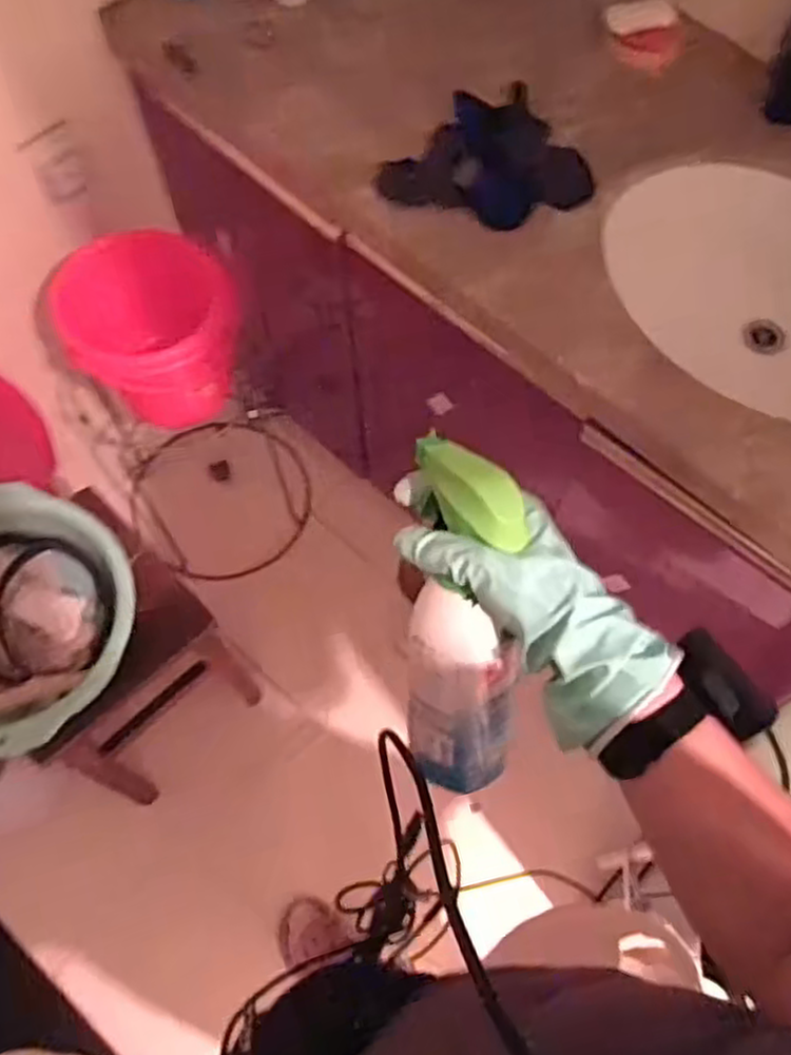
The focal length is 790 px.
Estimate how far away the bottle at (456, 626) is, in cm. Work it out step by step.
Endpoints: (460, 444), (467, 794)
Real span ≈ 22.4 cm
Apparent span = sqrt((467 - 460)^2 + (794 - 444)^2) = 350 px
Distance = focal length * real span / apparent span = 790 * 22.4 / 350 = 50.6 cm
